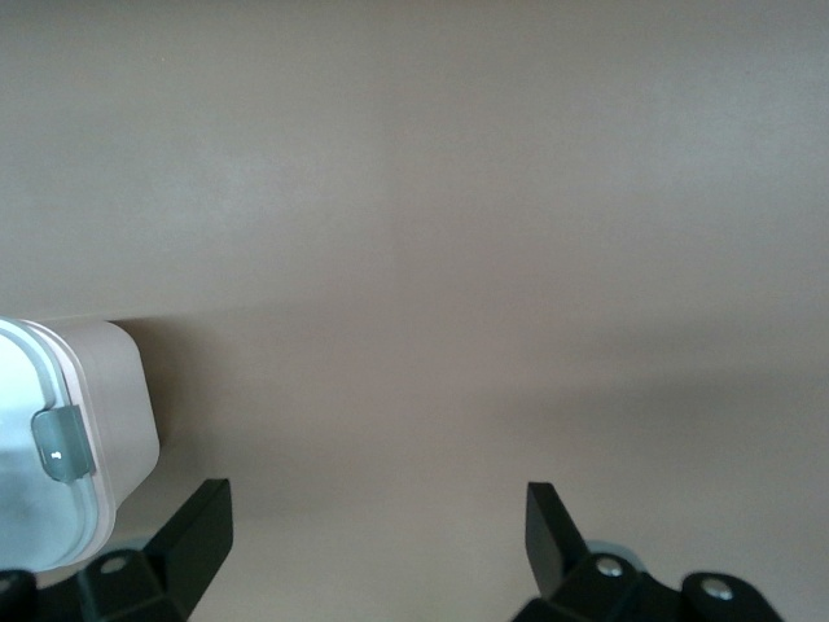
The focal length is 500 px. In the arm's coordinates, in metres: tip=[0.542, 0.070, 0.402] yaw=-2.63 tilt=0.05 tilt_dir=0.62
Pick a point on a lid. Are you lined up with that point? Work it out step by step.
Lid: pixel (47, 491)
Spot straight below the gripper: (422, 322)
Gap right in the image ≈ -0.330 m
Gap up in the image ≈ -0.127 m
Image right, in the arm's axes = (cos(yaw), sin(yaw)) = (cos(-2.63), sin(-2.63)) = (-0.872, -0.490)
Image up, in the arm's axes = (-sin(yaw), cos(yaw)) = (0.490, -0.872)
Move = gap right × image right + gap up × image up = -0.330 × (-0.872, -0.490) + (-0.127) × (0.490, -0.872) = (0.226, 0.272) m
New position = tip + move = (0.542, 0.070) + (0.226, 0.272) = (0.768, 0.342) m
Distance to move = √(0.226² + 0.272²) = 0.354 m
Lined up (within 0.02 m)? 0.354 ≥ 0.02, so no
